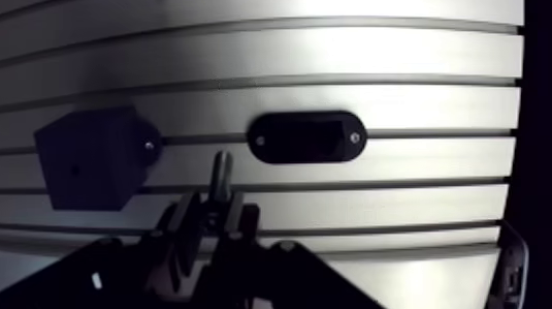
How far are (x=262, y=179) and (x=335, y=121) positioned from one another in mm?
89

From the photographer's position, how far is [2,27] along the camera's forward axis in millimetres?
330

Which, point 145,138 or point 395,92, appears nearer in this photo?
point 395,92

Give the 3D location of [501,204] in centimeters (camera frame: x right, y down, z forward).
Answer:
(23.4, 5.0, 36.0)

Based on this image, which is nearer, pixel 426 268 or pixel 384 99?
pixel 384 99

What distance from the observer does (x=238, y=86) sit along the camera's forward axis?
34.6 cm

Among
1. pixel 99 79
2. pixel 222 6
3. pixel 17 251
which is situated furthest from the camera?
pixel 17 251

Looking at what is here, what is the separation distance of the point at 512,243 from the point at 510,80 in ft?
0.589

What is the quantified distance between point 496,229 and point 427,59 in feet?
0.655

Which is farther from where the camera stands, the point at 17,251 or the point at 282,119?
the point at 17,251

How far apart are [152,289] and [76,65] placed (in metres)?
0.307

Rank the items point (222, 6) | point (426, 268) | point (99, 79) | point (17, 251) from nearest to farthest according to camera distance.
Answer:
point (222, 6) < point (99, 79) < point (426, 268) < point (17, 251)

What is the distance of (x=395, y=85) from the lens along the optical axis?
1.084 ft

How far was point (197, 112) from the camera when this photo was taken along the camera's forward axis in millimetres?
351

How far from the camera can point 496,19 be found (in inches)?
11.82

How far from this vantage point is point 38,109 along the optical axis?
1.182 feet

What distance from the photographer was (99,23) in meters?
0.327

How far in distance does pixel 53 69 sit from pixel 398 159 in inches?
13.70

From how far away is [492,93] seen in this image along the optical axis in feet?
1.063

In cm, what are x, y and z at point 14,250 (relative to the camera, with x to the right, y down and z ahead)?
(-33.6, 11.9, 41.5)

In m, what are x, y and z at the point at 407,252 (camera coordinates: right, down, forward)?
(0.134, 0.100, 0.382)

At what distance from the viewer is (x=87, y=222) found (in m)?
0.403

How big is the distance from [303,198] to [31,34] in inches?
12.71
